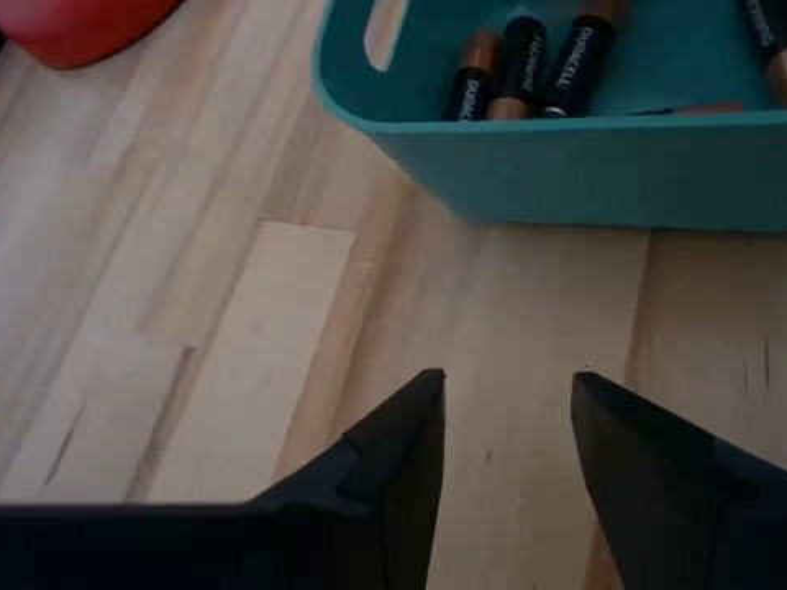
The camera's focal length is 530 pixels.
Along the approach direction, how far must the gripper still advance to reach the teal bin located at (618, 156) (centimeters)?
~1.2 cm

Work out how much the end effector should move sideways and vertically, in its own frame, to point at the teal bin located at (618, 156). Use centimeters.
Right: 2.2 cm; up: 4.6 cm

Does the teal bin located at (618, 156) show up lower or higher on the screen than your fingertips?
Higher

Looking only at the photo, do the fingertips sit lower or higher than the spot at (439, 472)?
Higher

